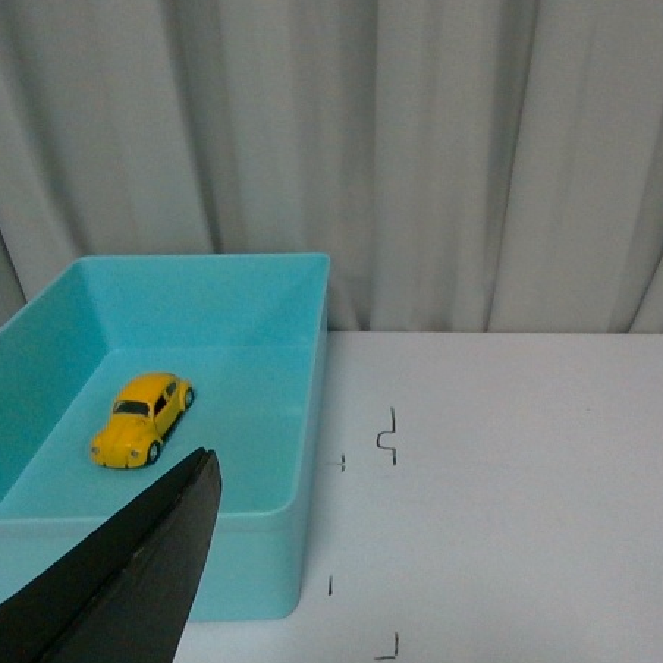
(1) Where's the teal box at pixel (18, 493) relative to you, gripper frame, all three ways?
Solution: left 28.4 cm, down 24.7 cm and forward 23.1 cm
